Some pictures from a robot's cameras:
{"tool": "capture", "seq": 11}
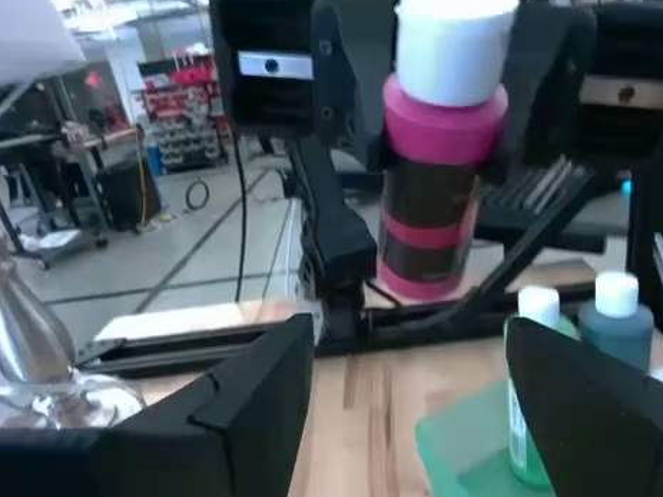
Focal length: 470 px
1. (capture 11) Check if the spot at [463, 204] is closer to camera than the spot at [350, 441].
yep
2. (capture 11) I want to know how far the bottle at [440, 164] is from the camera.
Its depth is about 119 millimetres.
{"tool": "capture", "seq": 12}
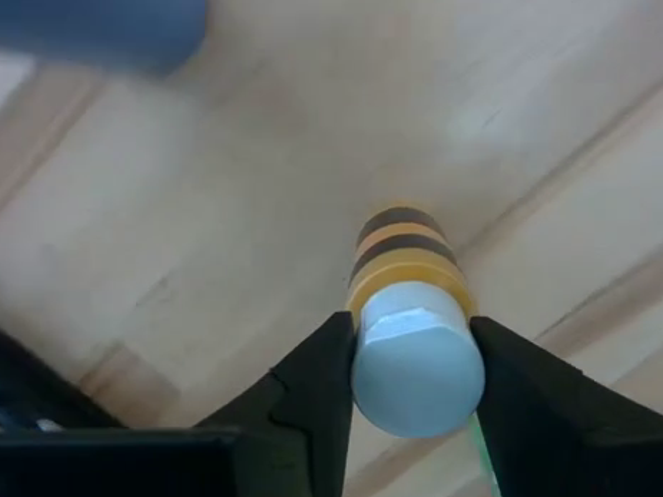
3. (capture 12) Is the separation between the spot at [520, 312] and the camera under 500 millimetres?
yep
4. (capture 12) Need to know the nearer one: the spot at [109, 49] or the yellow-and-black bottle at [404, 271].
That would be the yellow-and-black bottle at [404, 271].
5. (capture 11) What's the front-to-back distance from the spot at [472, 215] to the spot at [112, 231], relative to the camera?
My estimate is 4184 millimetres.
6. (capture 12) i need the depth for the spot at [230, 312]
I'd estimate 207 millimetres.
